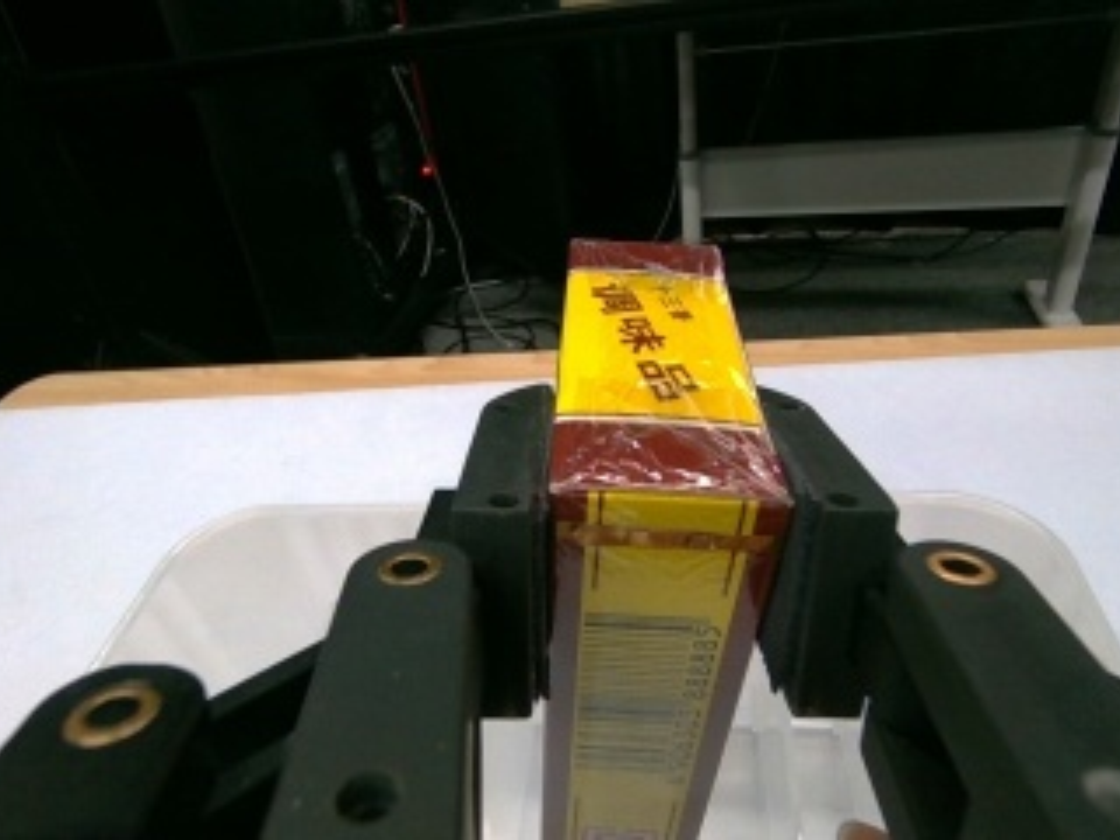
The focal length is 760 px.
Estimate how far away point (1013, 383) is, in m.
0.373
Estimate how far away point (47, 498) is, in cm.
40.8
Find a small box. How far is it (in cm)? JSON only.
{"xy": [670, 495], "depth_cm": 7.7}
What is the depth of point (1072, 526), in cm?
29.7
